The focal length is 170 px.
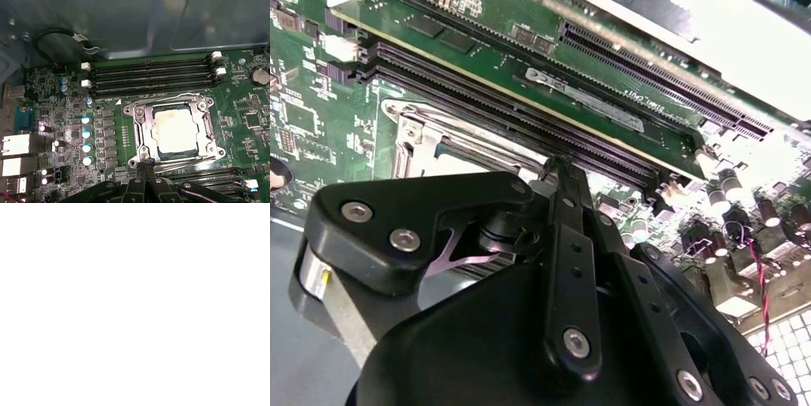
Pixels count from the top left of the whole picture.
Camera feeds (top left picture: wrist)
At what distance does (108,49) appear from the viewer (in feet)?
0.619

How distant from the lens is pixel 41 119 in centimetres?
18.2

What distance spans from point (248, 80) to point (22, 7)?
23.8cm

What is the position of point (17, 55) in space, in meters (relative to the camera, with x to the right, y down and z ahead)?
(-0.100, -0.042, 0.141)

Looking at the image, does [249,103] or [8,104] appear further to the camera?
[249,103]

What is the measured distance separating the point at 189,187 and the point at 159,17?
0.445ft

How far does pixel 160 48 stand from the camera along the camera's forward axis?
194 mm

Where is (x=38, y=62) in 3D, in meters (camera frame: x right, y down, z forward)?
(-0.107, -0.047, 0.185)

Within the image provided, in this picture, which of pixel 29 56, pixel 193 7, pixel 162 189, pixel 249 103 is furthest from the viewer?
pixel 249 103

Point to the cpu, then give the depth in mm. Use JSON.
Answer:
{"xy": [175, 129], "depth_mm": 175}

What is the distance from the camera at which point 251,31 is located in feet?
0.584

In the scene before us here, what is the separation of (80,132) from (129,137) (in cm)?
5.4

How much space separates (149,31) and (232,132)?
0.140m

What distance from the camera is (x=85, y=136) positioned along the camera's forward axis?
6.74 inches

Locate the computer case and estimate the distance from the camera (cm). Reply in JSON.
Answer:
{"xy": [127, 25], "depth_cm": 15.4}

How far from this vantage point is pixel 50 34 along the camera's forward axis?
0.487ft

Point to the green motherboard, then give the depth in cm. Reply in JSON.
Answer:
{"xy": [240, 106], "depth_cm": 19.2}

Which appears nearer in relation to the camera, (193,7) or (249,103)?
(193,7)

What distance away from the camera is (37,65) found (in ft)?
0.639

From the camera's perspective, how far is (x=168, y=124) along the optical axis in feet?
0.579
